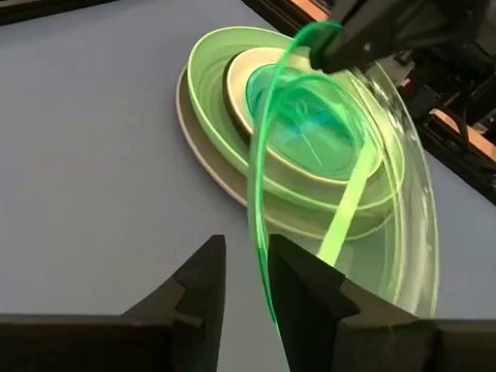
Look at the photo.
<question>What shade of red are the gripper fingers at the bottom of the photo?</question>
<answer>They aren't red; they're black.</answer>
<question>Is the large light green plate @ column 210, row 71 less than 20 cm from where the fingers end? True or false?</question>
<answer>False.</answer>
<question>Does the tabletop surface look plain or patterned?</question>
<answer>Plain</answer>
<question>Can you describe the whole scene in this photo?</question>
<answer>A stack of round dishes in beige, green, cream and teal sits on a plain blue-grey surface. In front of it, a see-through dish with a bright green edge is held up by a black gripper. Two dark gripper fingers reach in from the bottom, and some clutter is visible at the upper right.</answer>
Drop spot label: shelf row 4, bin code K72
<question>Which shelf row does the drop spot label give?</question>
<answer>Row 4</answer>
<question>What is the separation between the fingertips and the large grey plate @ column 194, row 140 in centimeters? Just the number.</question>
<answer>20.1</answer>
